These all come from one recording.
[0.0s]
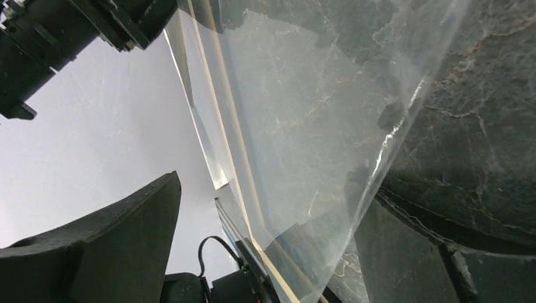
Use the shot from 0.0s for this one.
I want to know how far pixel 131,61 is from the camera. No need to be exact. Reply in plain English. The camera depth at pixel 131,61 is 69cm.
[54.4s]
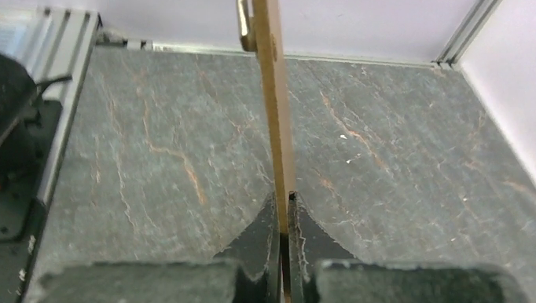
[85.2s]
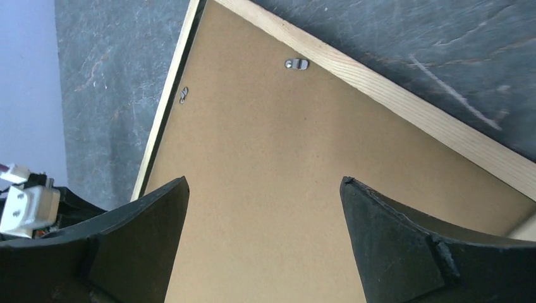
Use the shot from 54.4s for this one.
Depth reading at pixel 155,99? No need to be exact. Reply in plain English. Looking through the camera, pixel 155,99 is about 51cm away.
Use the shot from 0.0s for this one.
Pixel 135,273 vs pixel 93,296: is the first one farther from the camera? yes
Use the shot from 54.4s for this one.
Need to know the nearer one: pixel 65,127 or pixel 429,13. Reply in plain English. Between pixel 65,127 and pixel 429,13, the lens is nearest to pixel 65,127.
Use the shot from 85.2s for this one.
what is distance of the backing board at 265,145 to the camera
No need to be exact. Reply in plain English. The backing board at 265,145 has a depth from the camera of 26cm.
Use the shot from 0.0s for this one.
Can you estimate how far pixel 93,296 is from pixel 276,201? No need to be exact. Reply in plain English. The segment joining pixel 276,201 and pixel 93,296 has a length of 22cm.
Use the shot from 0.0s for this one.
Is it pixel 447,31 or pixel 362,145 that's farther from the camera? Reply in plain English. Between pixel 447,31 and pixel 362,145, the one lying at greater depth is pixel 362,145.
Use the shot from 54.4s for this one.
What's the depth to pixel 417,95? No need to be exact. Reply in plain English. Looking through the camera, pixel 417,95 is about 62cm away.
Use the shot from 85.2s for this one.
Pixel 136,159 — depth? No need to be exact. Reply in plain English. Along the camera's viewing axis, pixel 136,159 is 43cm out.
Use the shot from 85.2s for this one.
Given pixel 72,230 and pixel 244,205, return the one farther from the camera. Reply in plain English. Checking pixel 72,230 against pixel 244,205, the farther from the camera turns out to be pixel 244,205.
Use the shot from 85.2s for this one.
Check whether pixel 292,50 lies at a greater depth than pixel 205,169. no
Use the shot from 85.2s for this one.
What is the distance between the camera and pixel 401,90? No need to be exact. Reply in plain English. Pixel 401,90 appears at a camera distance of 18cm.
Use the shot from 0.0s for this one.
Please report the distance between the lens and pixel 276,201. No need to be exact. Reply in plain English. By my estimate, pixel 276,201 is 28cm from the camera.
